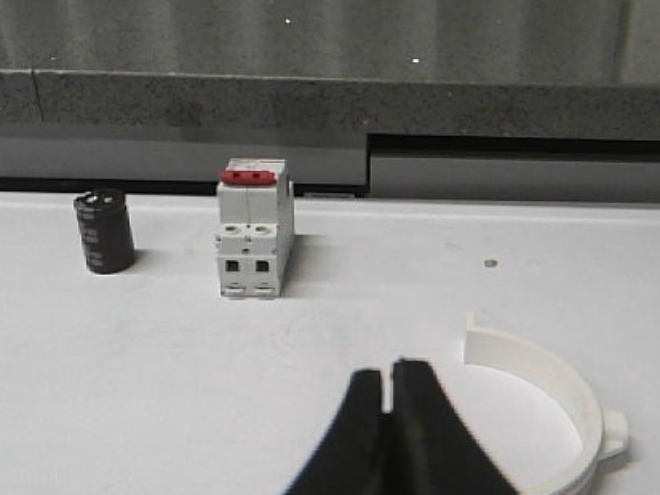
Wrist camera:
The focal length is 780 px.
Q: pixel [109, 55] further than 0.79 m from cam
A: nope
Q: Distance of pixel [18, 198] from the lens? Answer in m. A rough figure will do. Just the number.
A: 0.60
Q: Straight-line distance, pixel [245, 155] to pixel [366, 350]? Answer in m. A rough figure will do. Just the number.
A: 0.21
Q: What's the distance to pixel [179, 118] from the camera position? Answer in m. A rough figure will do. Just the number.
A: 0.55
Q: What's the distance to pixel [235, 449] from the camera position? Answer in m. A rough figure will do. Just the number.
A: 0.37
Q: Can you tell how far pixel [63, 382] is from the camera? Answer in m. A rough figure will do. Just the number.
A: 0.42
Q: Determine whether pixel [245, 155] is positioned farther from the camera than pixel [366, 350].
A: yep
